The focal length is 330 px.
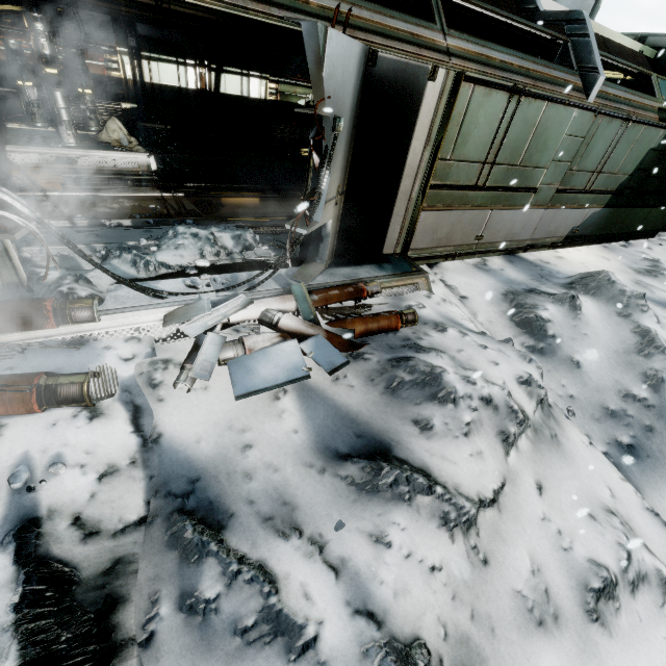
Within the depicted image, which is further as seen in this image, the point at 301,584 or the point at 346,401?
the point at 346,401

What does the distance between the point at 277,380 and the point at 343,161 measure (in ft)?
9.63

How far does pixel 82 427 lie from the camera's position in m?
2.74

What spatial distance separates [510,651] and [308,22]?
513 cm

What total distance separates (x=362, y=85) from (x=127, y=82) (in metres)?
8.71

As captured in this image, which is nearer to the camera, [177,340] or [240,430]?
[240,430]

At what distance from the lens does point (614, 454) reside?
14.3 feet

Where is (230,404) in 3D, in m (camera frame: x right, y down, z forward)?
(-1.05, 0.73, 3.40)

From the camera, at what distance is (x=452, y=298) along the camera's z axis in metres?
5.91

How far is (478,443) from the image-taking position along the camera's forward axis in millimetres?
3236

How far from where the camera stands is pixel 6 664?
4.95ft

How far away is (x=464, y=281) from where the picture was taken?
20.7ft

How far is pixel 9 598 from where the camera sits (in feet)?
5.62

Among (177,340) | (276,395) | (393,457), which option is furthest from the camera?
(177,340)

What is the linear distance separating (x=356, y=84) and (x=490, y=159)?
300cm

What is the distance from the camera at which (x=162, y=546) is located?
7.83 ft

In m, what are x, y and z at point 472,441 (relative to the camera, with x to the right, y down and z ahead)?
(1.35, 1.05, 3.22)

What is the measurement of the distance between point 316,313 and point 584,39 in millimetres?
7242

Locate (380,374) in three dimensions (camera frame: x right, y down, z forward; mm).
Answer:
(536, 465, 3768)

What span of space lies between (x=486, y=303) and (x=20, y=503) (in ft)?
20.8

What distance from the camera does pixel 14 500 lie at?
2213 millimetres

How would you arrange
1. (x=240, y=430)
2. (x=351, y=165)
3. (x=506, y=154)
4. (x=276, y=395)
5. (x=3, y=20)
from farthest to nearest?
(x=3, y=20) > (x=506, y=154) > (x=351, y=165) > (x=276, y=395) > (x=240, y=430)

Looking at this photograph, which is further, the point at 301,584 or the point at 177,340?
the point at 177,340
